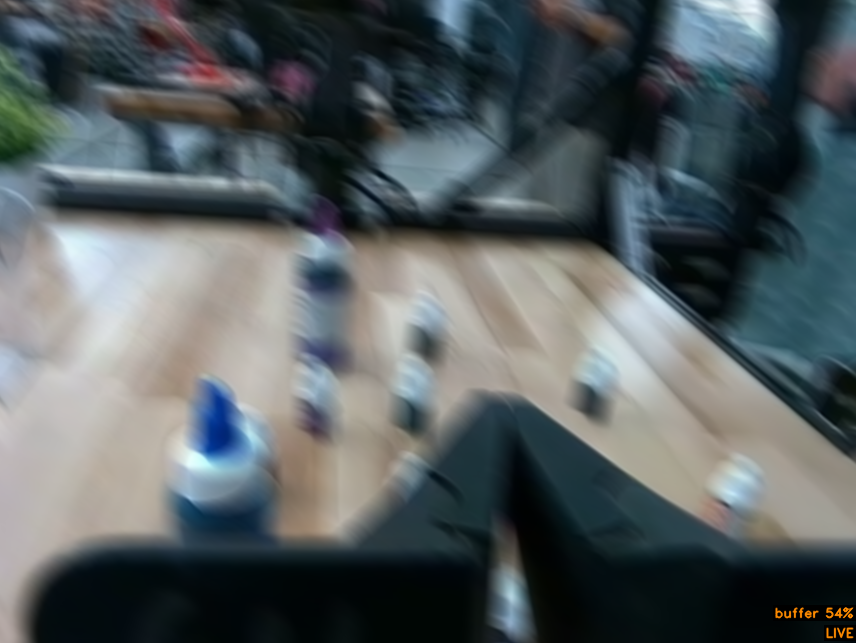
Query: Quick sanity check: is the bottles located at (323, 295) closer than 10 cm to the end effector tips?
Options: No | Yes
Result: No
